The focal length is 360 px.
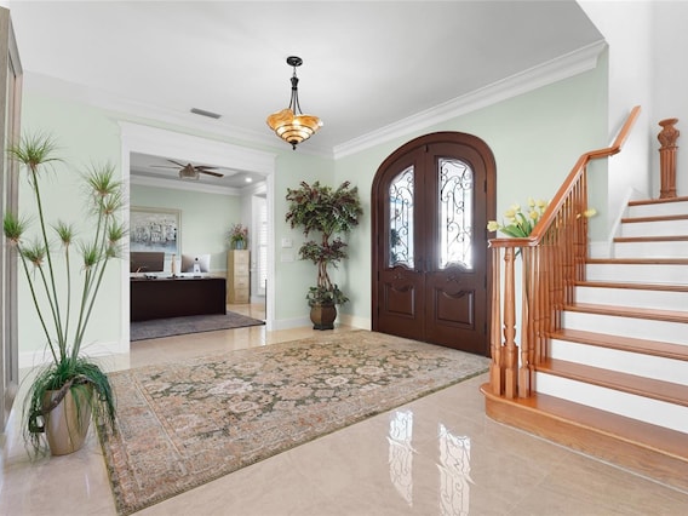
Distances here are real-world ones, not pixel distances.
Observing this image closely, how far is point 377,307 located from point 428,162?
6.93 ft

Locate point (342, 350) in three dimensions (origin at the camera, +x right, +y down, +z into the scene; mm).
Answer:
(-13, 1046, 4106)

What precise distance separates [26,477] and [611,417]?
9.91 ft

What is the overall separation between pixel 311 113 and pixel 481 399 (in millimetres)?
3660

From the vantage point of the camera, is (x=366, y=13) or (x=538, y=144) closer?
(x=366, y=13)

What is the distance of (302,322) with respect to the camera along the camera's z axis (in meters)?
5.70

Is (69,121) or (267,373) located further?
(69,121)

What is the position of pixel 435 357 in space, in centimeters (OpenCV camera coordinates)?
(97, 106, 381)

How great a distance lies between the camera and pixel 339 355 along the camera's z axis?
3902 millimetres

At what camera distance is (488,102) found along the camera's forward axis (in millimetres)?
3892

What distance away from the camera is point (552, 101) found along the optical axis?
340 centimetres

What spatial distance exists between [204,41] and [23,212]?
2.42 meters

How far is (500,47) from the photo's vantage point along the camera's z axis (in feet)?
10.1

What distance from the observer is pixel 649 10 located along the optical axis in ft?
13.7

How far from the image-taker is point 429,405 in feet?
8.52

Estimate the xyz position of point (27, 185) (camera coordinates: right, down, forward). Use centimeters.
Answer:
(-307, -70, 368)

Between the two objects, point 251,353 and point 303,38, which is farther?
point 251,353

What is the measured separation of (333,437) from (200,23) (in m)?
3.12

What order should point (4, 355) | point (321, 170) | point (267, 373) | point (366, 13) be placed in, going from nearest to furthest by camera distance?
1. point (4, 355)
2. point (366, 13)
3. point (267, 373)
4. point (321, 170)

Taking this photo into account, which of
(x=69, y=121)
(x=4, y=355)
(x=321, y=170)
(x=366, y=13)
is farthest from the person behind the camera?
(x=321, y=170)

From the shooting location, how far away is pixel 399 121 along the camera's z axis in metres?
4.76

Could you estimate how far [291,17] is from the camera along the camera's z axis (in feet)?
9.01

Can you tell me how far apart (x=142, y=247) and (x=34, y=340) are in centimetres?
443
